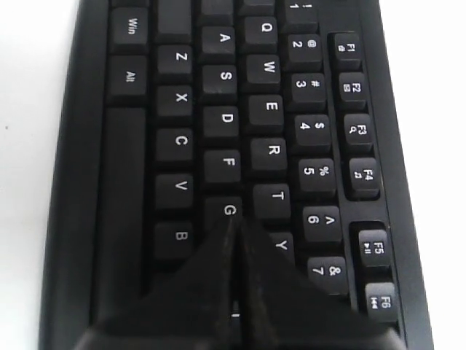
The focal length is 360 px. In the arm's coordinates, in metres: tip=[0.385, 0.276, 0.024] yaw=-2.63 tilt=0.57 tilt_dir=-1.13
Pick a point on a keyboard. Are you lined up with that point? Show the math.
Keyboard: pixel (211, 109)
Where the gripper would land: (233, 258)
Gap right in the image: about -0.010 m
Gap up in the image: about 0.060 m
Image right, in the arm's axes = (cos(yaw), sin(yaw)) = (cos(-2.63), sin(-2.63)) = (-0.872, -0.490)
Image up, in the arm's axes = (-sin(yaw), cos(yaw)) = (0.490, -0.872)
Move = gap right * image right + gap up * image up = -0.010 * (-0.872, -0.490) + 0.060 * (0.490, -0.872) = (0.038, -0.047) m
New position = tip + move = (0.385, 0.276) + (0.038, -0.047) = (0.423, 0.229) m
Length of the move = sqrt(0.038^2 + (-0.047)^2) = 0.060 m
Lined up (within 0.02 m)? 0.060 >= 0.02, so no
